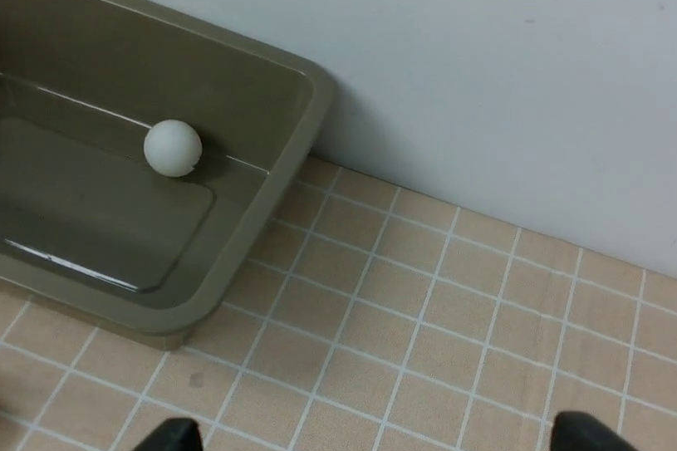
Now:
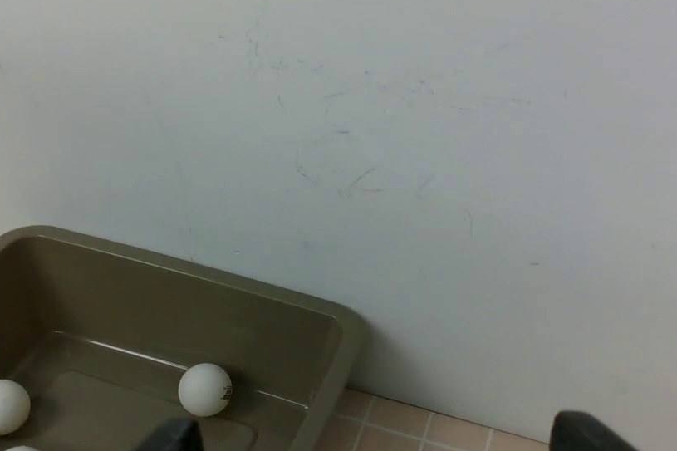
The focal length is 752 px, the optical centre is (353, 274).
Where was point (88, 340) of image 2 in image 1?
[34, 86]
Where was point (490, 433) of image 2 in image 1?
[457, 212]
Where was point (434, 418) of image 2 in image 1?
[402, 193]
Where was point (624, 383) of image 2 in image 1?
[602, 164]
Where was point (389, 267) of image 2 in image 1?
[367, 18]
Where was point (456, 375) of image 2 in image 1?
[429, 148]
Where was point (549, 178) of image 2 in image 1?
out of view
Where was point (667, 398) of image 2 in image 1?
[643, 181]
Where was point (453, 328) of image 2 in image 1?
[430, 95]
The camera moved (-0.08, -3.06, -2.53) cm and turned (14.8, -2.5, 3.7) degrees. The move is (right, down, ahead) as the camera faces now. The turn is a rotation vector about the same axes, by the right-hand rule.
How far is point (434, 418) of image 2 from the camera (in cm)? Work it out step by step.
In image 1: (402, 193)
Lens distortion: small
With the camera's turn undone = (402, 193) rotated by (-14.8, 2.5, -3.7) degrees = (437, 384)
Shift in y = 384 - 418 = -34 px
Pixels from centre = 384 - 274 = 110 px
Depth = (focal length × move down - pixels from centre × move ahead) / shift = (752 × (-3.06) - 110 × (-2.53)) / (-34) = (-2301.12 - (-278.3)) / (-34) = -2022.82 / (-34) = 59.5 cm
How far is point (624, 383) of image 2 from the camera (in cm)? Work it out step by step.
In image 1: (602, 164)
Lens distortion: small
With the camera's turn undone = (602, 164) rotated by (-14.8, 2.5, -3.7) degrees = (636, 342)
Shift in y = 342 - 383 = -41 px
Pixels from centre = 342 - 274 = 68 px
Depth = (focal length × move down - pixels from centre × move ahead) / shift = (752 × (-3.06) - 68 × (-2.53)) / (-41) = (-2301.12 - (-172.04)) / (-41) = -2129.08 / (-41) = 51.9 cm
